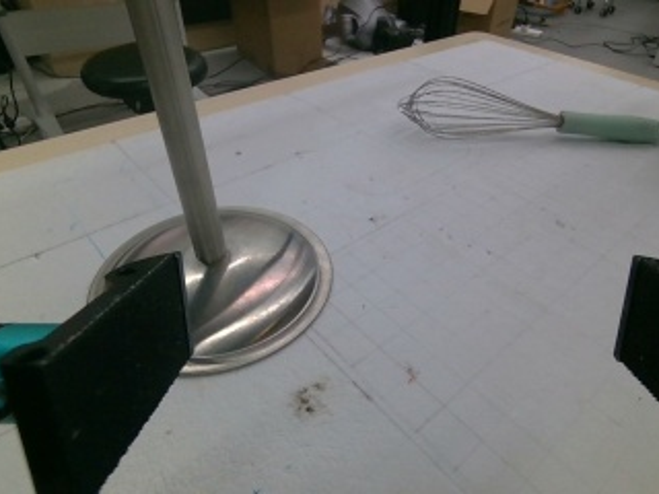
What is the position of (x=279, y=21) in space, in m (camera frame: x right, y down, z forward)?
(-0.235, -1.068, 2.128)

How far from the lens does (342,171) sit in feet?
1.288

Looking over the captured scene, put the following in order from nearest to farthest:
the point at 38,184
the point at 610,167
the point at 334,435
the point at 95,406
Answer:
1. the point at 95,406
2. the point at 334,435
3. the point at 38,184
4. the point at 610,167

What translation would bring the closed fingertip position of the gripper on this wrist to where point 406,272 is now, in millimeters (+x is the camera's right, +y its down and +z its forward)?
(35, 10, 183)

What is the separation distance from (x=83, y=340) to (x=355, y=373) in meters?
0.188

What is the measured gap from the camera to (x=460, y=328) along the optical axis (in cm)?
25.9

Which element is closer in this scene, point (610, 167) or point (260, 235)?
point (260, 235)

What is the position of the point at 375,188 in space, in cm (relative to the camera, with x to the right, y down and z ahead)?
(4.0, -4.9, 37.4)

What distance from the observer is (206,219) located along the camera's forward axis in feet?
0.845

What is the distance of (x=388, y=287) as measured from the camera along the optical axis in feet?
0.936

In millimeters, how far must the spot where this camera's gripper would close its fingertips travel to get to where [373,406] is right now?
131

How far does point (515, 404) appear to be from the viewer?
0.725ft

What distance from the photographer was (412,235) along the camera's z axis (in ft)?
1.068

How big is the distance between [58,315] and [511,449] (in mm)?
258

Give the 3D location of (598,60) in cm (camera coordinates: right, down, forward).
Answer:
(158.5, -110.0, 251.7)

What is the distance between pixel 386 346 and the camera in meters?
0.250

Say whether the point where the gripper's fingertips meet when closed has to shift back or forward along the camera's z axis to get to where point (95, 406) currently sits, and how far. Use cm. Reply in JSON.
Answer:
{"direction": "back", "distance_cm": 4.8}

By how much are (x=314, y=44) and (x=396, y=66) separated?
1.872 m

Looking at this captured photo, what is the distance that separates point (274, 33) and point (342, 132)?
6.395 ft

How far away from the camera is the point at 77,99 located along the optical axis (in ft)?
6.757

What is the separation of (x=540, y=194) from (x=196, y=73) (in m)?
1.072

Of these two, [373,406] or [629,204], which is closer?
[373,406]

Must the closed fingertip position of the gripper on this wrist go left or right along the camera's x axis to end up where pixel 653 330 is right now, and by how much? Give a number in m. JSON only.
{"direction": "right", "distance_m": 0.043}

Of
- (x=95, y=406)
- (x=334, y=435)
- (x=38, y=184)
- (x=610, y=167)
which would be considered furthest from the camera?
(x=610, y=167)

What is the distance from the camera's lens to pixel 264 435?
0.212 metres

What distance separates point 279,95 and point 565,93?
35.8 centimetres

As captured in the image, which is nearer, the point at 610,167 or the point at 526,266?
the point at 526,266
